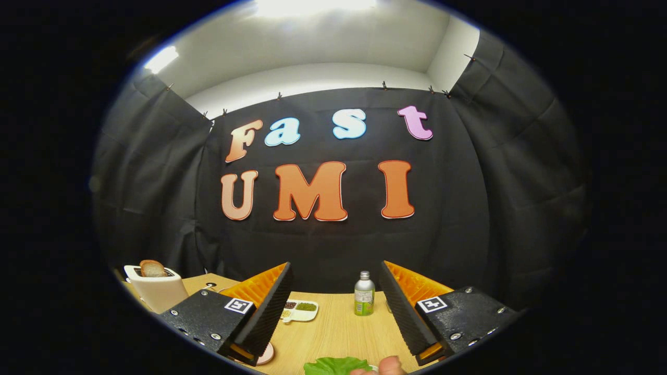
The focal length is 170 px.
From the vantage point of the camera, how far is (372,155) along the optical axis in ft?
2.832

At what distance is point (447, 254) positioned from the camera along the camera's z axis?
0.678 m

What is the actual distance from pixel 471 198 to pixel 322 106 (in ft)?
3.729

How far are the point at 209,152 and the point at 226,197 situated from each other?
52.4 cm

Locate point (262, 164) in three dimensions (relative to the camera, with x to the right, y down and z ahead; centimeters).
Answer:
(-45.1, -20.4, 93.5)

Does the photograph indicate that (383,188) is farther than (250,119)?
No

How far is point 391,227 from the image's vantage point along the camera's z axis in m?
0.749

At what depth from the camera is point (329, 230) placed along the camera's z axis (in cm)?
77.0

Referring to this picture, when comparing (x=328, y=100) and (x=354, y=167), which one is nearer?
(x=354, y=167)

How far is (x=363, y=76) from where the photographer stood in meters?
1.165

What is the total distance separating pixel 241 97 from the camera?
1226mm

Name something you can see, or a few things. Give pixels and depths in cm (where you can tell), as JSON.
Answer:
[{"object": "leafy greens", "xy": [336, 365]}, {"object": "wooden table", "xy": [338, 328]}, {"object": "white divided dish", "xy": [298, 310], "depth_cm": 41.9}, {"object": "green label", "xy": [364, 295], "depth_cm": 39.4}, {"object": "cream toaster", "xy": [156, 290]}]

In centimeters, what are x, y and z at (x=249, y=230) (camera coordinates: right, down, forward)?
(-49.1, 23.0, 83.8)

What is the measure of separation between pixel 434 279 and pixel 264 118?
157.4cm

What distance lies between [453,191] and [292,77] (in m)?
1.725

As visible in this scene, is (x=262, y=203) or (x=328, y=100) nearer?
(x=262, y=203)

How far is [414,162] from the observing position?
2.738ft

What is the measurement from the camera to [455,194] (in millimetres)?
761
